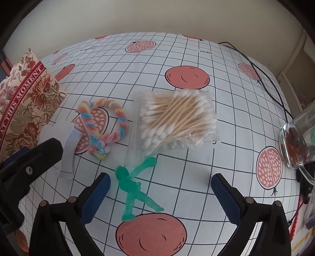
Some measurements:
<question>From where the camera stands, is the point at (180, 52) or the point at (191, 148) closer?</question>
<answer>the point at (191, 148)</answer>
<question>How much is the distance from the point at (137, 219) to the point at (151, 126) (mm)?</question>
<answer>92mm</answer>
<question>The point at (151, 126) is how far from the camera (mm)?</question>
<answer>104mm</answer>
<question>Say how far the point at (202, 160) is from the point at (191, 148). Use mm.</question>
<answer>18mm</answer>
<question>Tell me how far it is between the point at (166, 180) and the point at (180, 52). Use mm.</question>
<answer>234mm</answer>
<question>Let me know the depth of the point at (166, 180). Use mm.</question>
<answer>113mm</answer>
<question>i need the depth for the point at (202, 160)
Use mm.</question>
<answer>121mm</answer>
